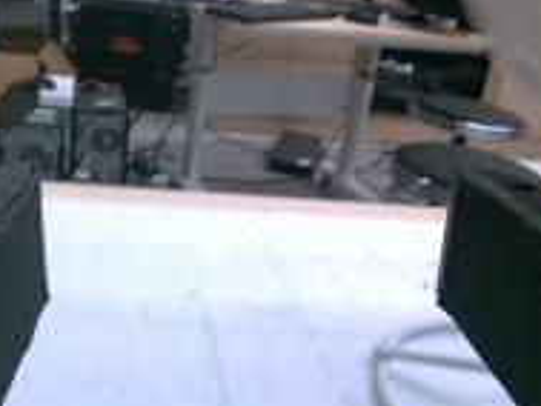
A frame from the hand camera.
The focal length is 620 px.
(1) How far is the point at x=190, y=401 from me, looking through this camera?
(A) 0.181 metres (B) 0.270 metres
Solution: (B)
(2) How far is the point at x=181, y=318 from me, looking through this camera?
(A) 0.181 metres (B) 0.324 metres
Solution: (B)
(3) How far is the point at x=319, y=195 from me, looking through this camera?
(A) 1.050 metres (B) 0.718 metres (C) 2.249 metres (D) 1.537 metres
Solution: (C)
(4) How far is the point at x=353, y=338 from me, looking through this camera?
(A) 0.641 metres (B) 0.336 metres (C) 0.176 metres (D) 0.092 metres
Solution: (B)
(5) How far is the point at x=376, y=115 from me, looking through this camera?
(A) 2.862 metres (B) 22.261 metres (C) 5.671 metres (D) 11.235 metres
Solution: (A)
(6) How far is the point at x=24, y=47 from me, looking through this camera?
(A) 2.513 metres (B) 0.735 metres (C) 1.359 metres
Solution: (A)
